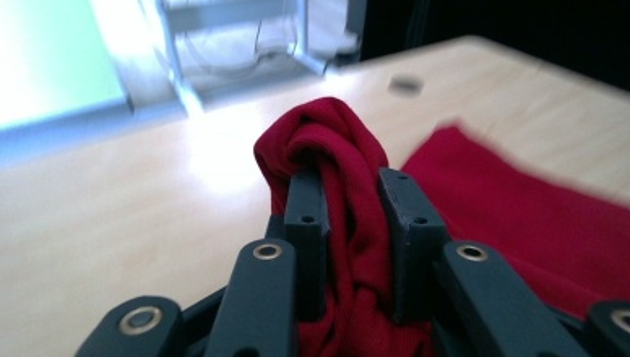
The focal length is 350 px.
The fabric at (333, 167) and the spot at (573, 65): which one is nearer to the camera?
It's the fabric at (333, 167).
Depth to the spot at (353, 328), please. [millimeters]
Close to 79 millimeters.
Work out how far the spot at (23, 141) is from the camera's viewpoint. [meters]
The camera is 1.476 meters from the spot at (23, 141).
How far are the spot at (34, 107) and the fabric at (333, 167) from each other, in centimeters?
They're about 189.4 centimeters apart.
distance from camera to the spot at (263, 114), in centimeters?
Close to 45.3 centimeters.
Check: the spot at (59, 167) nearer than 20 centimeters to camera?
nope
